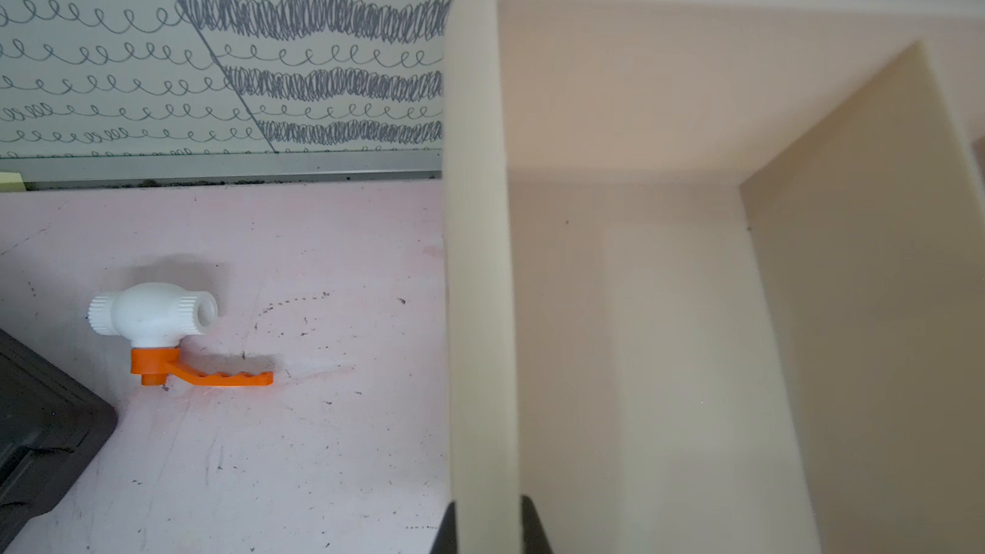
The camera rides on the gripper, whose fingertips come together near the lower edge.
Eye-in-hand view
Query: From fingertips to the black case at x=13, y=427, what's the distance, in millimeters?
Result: 307
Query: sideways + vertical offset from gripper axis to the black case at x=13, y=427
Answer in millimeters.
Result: 273 left; 83 down
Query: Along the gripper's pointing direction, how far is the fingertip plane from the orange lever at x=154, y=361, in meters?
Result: 0.173
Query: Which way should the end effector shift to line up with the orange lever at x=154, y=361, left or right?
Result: left
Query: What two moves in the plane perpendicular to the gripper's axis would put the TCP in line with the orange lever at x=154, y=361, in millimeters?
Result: 234 left; 82 down
